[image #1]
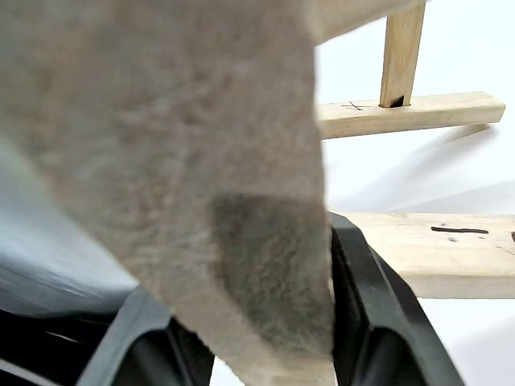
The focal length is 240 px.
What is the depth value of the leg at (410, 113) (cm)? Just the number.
20.6
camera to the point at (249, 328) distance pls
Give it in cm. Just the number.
6.0
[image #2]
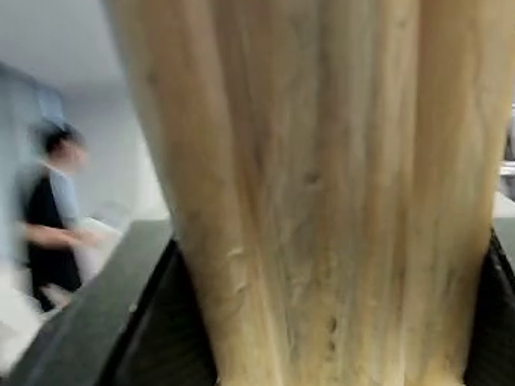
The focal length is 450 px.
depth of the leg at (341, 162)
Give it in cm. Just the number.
5.9
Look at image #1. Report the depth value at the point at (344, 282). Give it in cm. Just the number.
5.8
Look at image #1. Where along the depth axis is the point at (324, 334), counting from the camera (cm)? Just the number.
6.2
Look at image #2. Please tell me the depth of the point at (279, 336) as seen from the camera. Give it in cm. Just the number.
7.5
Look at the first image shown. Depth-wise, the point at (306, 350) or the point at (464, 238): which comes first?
point at (306, 350)
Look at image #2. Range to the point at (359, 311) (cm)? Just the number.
7.0
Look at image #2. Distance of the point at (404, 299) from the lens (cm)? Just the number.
6.8
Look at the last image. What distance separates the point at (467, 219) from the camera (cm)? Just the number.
6.1
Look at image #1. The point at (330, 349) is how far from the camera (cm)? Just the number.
6.3
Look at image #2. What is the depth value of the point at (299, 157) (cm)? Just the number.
6.0
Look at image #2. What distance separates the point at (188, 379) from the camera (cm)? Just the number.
7.5
